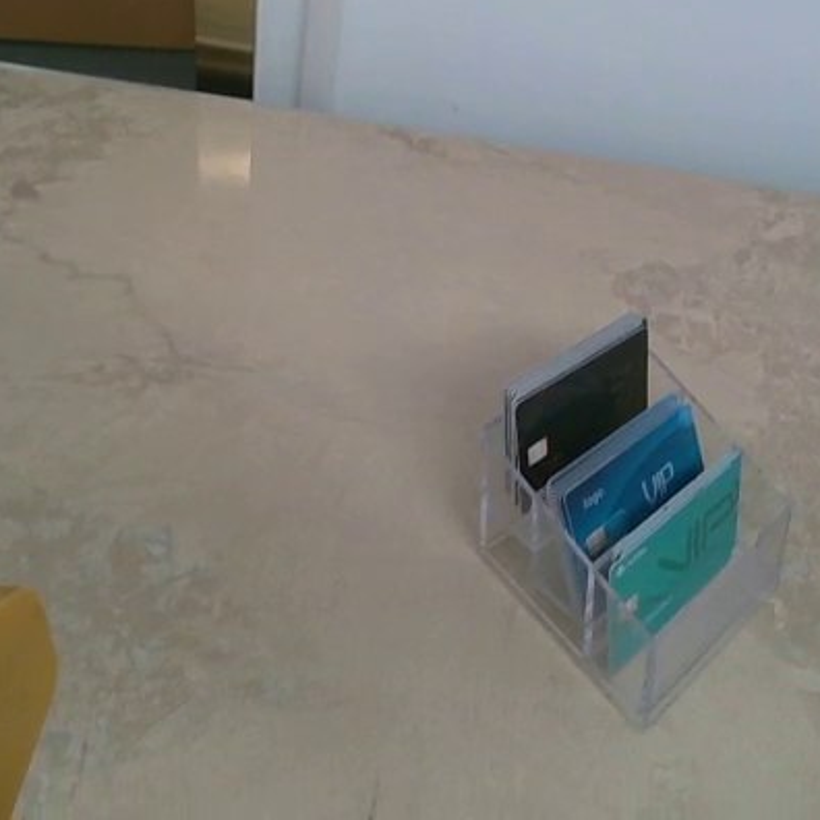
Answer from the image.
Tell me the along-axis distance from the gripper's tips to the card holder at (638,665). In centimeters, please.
about 14.7 cm
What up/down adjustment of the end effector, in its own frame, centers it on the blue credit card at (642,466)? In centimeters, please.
13.3 cm down
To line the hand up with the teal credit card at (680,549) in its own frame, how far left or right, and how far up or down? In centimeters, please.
9.9 cm right; 15.9 cm down
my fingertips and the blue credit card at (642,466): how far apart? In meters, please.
about 0.261 m
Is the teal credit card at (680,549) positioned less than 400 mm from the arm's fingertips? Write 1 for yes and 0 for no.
1
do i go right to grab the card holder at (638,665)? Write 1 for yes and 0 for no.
1
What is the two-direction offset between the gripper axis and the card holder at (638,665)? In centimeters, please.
7.6 cm right; 18.1 cm down
